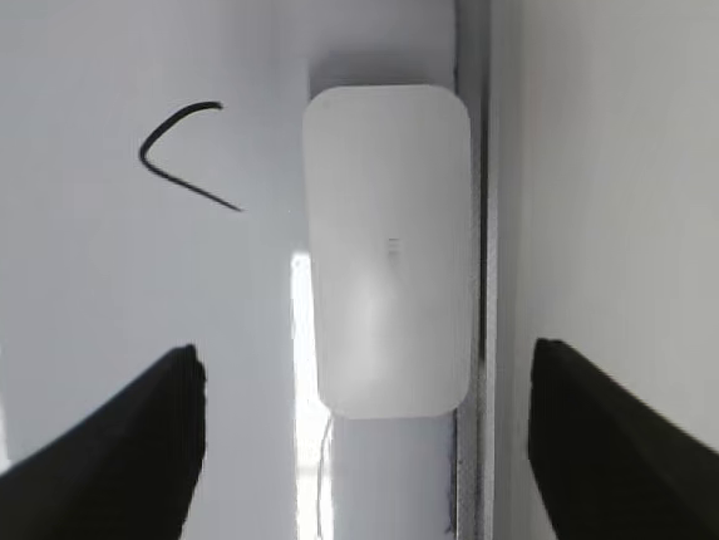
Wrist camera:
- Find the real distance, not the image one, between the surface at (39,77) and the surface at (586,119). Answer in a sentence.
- That's roughly 0.220 m.
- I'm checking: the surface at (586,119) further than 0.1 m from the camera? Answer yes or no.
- Yes
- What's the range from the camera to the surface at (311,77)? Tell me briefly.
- Somewhere near 0.242 m.
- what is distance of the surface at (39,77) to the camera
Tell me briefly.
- Roughly 0.245 m.
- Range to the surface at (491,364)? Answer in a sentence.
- The camera is 0.271 m from the surface at (491,364).
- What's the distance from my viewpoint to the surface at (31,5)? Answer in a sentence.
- It's about 0.239 m away.
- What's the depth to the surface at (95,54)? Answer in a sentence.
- Its depth is about 0.242 m.
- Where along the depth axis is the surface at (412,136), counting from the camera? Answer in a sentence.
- The depth is 0.240 m.
